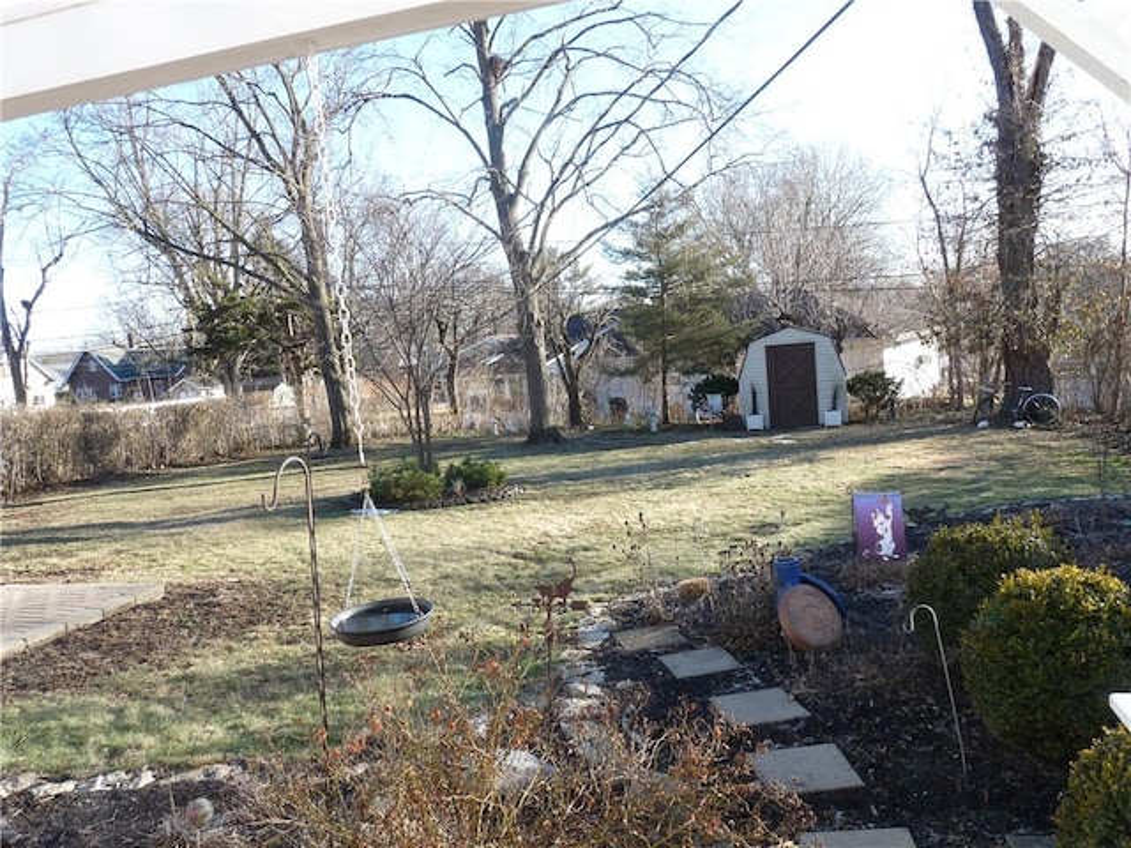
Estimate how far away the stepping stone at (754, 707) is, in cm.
333.8
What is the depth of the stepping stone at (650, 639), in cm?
437.1
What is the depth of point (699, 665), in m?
3.914
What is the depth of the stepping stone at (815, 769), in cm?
280.7
